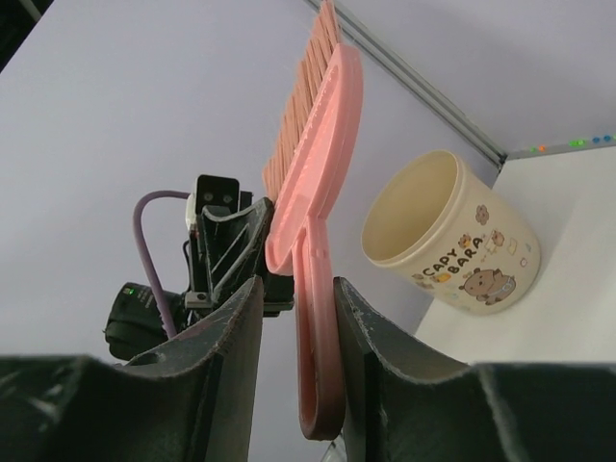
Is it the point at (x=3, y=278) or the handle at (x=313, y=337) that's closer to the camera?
The handle at (x=313, y=337)
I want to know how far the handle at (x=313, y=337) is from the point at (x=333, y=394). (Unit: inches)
About 0.8 in
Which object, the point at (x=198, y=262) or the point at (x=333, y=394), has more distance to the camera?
The point at (x=198, y=262)
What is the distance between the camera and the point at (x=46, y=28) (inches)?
About 25.8 in
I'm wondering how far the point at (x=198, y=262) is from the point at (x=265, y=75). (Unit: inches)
About 23.0 in
